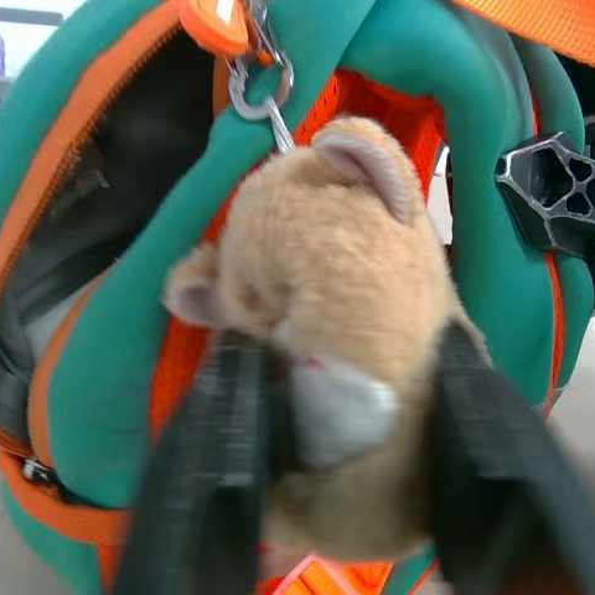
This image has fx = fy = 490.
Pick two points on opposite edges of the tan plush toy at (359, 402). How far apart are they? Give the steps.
Physical size ≈ 6.3 cm
Opposite edges: (260, 167), (420, 545)
Size in pixels = √((420 - 260)² + (545 - 167)²) = 410 px
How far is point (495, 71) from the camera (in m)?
0.101
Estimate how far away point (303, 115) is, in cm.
9.6
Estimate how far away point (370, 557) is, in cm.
7.4
